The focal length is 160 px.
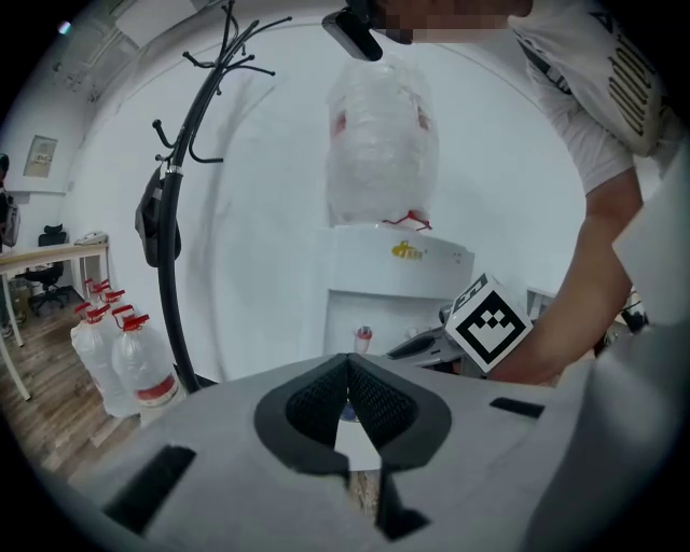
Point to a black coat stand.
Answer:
(168, 221)

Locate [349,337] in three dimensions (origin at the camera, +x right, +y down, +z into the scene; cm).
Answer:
(1.0, 12.3, 29.9)

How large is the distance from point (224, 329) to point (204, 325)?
0.400 ft

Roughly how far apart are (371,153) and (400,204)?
0.119 m

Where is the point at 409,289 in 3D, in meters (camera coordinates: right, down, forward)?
(0.108, 0.026, 0.262)

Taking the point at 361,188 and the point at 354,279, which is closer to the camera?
the point at 354,279

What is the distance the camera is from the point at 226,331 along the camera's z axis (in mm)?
587

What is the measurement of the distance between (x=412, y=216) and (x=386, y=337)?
10.27 inches

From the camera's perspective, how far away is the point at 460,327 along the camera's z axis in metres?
0.131

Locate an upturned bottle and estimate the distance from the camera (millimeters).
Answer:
(381,141), 268 millimeters

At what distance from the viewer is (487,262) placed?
1.835 feet

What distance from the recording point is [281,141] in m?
0.476

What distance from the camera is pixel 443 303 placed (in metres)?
0.306

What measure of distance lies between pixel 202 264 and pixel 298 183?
0.504m

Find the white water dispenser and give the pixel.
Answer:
(394, 284)

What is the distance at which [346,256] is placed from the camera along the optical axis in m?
0.253

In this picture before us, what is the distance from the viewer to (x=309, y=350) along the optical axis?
11.27 inches

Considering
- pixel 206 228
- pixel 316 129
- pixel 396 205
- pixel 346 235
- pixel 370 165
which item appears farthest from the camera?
pixel 206 228

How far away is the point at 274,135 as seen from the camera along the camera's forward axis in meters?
0.470

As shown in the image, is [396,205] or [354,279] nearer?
[354,279]
